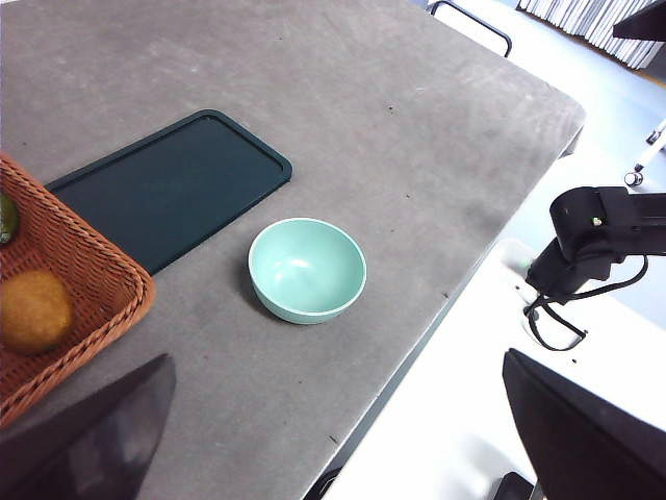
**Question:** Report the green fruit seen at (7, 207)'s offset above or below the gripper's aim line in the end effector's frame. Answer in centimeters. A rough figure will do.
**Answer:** 5 centimeters down

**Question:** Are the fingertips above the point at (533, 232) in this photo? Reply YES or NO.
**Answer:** NO

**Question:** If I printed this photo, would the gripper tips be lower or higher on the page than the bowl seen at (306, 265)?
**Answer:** Lower

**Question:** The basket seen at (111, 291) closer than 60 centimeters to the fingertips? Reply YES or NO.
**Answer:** YES

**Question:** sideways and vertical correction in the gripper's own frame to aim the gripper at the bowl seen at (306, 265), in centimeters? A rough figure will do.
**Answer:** 4 centimeters left, then 13 centimeters down

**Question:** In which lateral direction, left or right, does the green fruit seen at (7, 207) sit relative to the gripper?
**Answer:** Left

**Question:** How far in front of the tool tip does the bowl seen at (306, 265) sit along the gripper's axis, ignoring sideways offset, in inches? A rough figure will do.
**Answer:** Approximately 15 inches

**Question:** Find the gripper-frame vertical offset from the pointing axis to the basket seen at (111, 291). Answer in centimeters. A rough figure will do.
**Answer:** 11 centimeters down

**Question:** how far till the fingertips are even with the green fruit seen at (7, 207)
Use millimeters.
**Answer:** Approximately 319 millimeters

